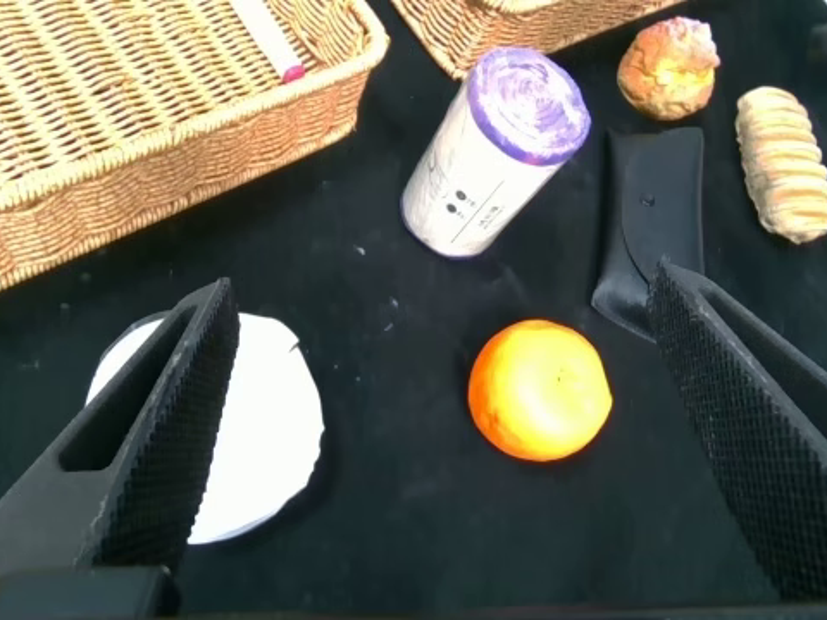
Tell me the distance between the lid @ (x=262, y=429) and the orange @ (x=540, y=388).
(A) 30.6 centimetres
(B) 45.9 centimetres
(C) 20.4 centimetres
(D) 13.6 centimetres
(D)
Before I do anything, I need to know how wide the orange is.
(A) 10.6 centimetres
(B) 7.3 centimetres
(B)
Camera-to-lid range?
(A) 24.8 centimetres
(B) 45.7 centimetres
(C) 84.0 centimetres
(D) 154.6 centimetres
(A)
